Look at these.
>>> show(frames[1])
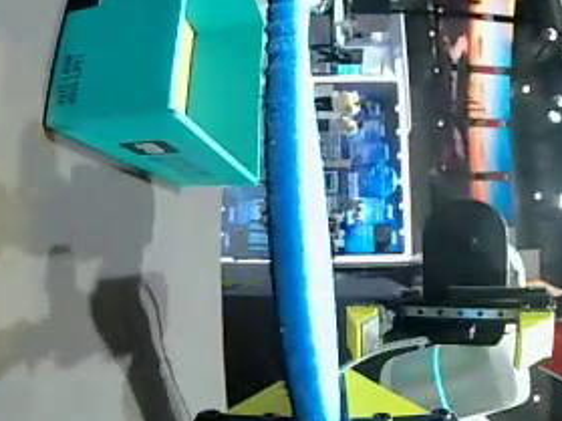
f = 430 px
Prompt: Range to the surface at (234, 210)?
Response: 448.6 centimeters

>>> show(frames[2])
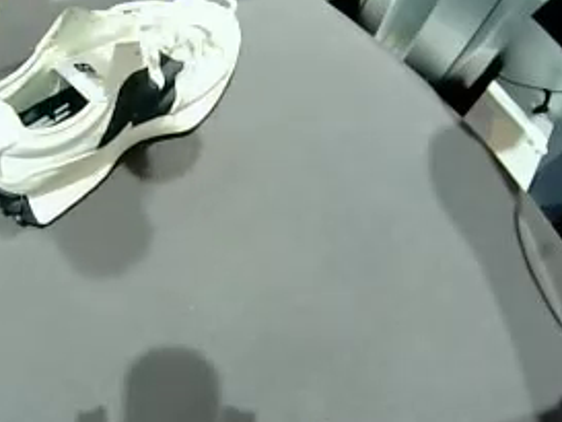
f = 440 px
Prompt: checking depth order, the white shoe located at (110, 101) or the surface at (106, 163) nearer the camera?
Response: the white shoe located at (110, 101)

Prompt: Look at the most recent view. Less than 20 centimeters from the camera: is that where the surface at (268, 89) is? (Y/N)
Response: N

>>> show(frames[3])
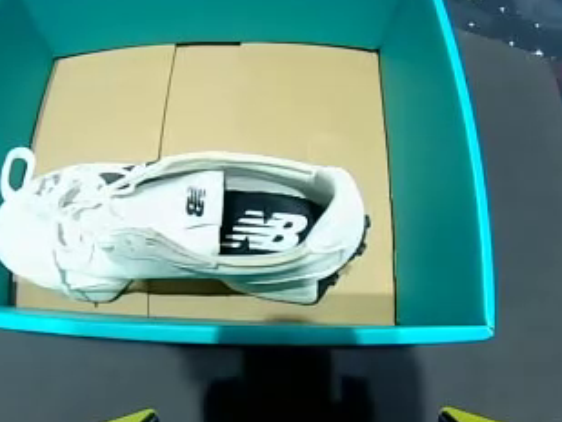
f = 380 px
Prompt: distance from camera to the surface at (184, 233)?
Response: 22.1 centimeters

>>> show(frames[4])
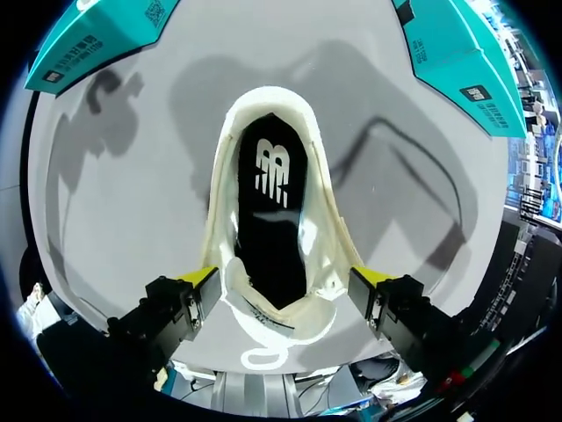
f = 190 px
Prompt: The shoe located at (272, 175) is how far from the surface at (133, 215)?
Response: 20.3 centimeters

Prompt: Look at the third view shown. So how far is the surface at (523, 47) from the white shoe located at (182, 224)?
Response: 51.7 centimeters

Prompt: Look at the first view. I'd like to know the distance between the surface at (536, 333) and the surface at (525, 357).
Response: 1.6 centimeters

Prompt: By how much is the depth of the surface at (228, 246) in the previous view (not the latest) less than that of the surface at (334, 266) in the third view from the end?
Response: 10.8 centimeters

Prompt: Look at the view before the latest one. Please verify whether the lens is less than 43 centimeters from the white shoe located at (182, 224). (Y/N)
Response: Y

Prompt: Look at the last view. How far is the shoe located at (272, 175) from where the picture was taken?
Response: 16.4 centimeters

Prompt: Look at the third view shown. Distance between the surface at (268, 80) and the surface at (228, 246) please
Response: 18.3 centimeters

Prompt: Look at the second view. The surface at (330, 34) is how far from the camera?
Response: 52.7 centimeters

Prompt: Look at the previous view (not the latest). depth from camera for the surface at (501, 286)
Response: 33.4 centimeters

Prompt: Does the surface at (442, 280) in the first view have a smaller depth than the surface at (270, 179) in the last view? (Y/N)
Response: N

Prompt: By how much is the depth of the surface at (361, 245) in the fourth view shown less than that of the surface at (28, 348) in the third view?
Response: 4.8 centimeters

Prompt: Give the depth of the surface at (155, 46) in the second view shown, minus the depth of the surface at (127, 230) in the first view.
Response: -22.0 centimeters

